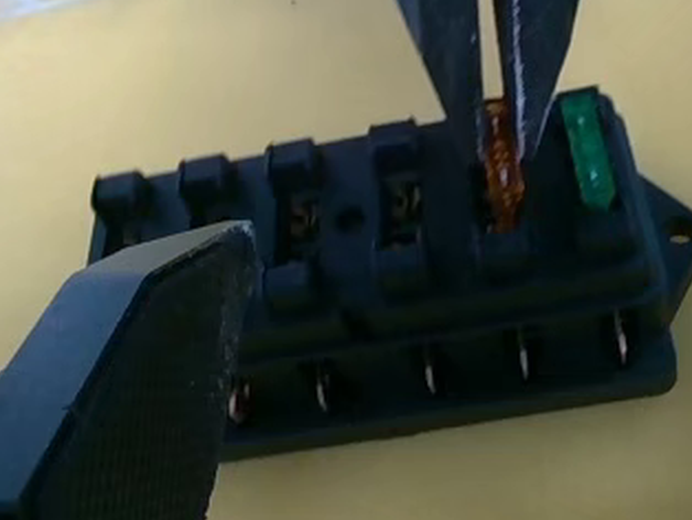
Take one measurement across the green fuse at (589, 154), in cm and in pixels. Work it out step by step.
True size ≈ 1.9 cm
Edges: (576, 93), (601, 209)
Size in pixels = √((601 - 576)² + (209 - 93)²) = 119 px
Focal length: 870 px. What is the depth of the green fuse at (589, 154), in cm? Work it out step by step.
Distance from the camera = focal length · true size / size in pixels = 870 · 1.9 / 119 = 13.9 cm
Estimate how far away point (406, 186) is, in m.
0.137
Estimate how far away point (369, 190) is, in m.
0.137
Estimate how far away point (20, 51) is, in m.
0.212
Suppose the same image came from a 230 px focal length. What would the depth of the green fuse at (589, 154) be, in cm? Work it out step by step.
Distance from the camera = focal length · true size / size in pixels = 230 · 1.9 / 119 = 3.7 cm
